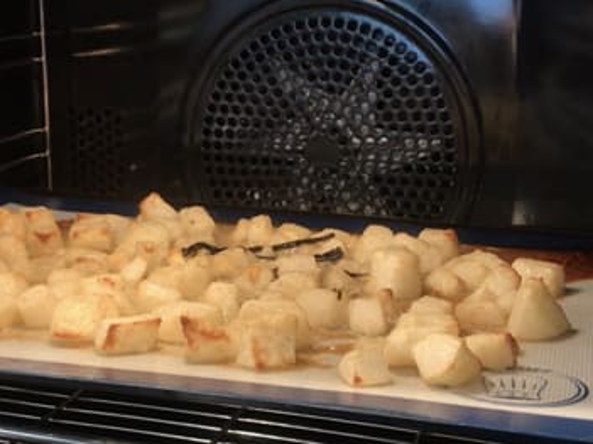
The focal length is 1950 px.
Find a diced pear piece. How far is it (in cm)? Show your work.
Location: (414, 335)
Opposite edges: (384, 355), (451, 314)
Size in the image = √((451 - 384)² + (355 - 314)²) = 79 px
Physical size ≈ 4.0 cm
Depth = focal length · physical size / size in the image = 1950 · 4.0 / 79 = 98.7 cm
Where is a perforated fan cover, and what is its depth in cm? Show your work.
Location: (330, 119)
Opposite edges: (198, 98), (465, 146)
Size in the image = √((465 - 198)² + (146 - 98)²) = 271 px
Physical size ≈ 16.9 cm
Depth = focal length · physical size / size in the image = 1950 · 16.9 / 271 = 121.6 cm
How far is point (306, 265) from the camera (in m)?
1.099
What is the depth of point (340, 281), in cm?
108.1
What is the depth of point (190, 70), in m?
1.243
